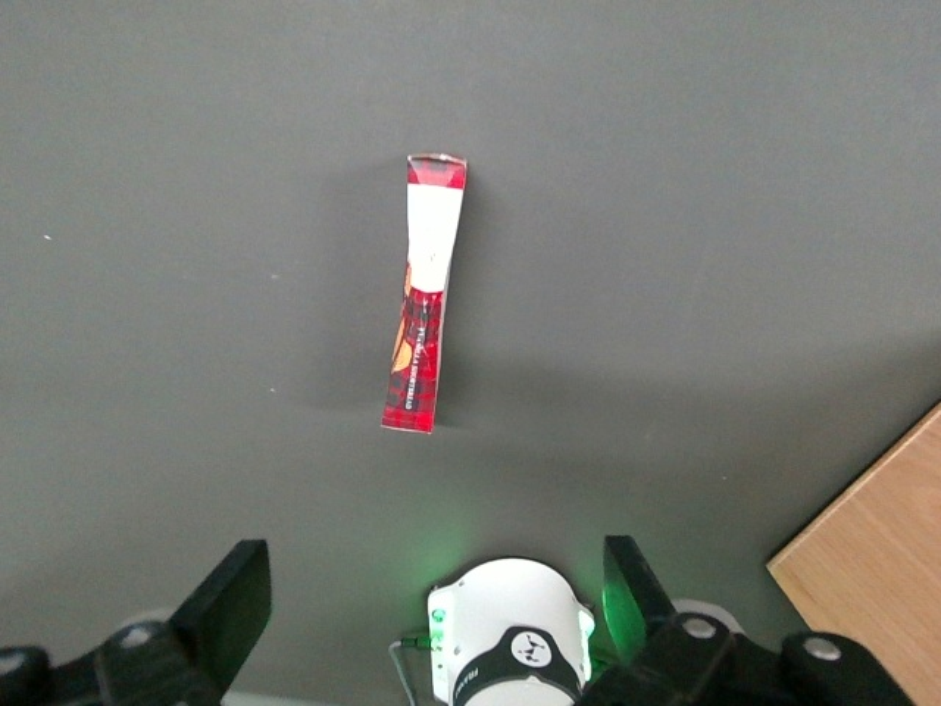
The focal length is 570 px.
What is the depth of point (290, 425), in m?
0.566
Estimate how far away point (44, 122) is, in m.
0.472
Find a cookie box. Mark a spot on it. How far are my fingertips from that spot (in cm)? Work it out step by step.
Where the fingertips would meet: pixel (432, 543), depth ~ 16.3 cm
Cookie box: pixel (422, 294), depth ~ 41.3 cm
Forward = object depth - fingertip depth = 41.3 - 16.3 = 25.0 cm
Right of the fingertips ~ -2.5 cm
Down from the fingertips ~ -10.0 cm
Total distance = sqrt(forward**2 + right**2 + down**2) = sqrt(25.0**2 + (-2.5)**2 + (-10.0)**2) = 27.0 cm
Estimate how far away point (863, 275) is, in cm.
51.4
